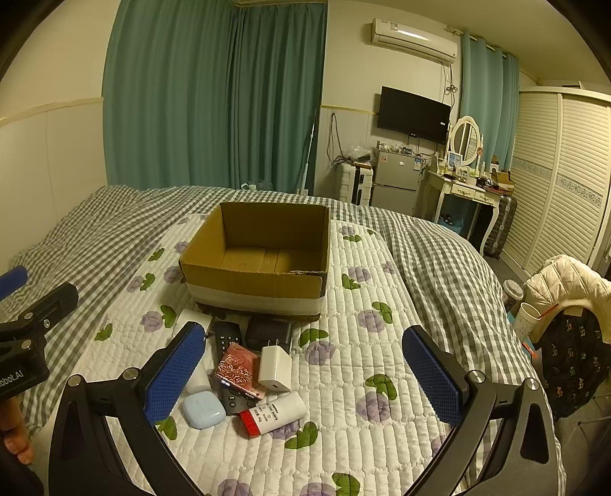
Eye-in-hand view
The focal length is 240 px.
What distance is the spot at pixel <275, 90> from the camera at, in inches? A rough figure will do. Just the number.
75
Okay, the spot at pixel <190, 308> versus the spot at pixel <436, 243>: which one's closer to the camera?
spot at pixel <190, 308>
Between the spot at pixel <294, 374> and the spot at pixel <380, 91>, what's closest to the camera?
spot at pixel <294, 374>
